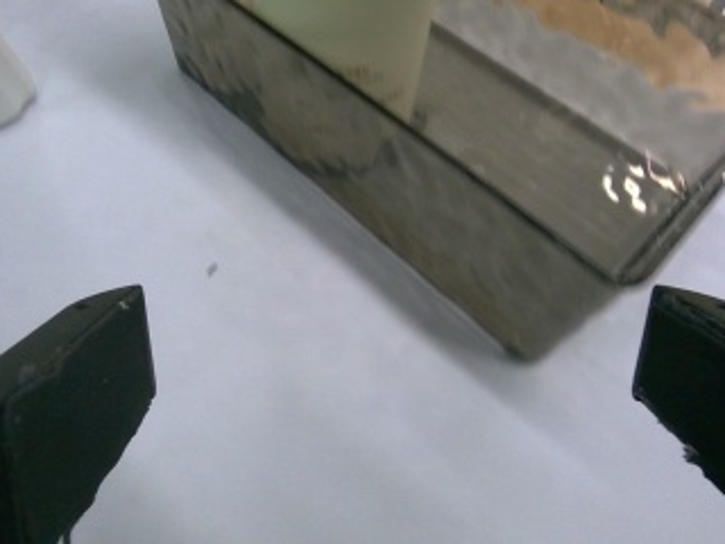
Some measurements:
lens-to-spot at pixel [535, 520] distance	183 mm
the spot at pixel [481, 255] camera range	180 mm
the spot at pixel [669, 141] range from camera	260 mm
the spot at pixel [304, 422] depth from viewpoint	193 mm
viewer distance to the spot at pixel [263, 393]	198 mm
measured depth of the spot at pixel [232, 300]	216 mm
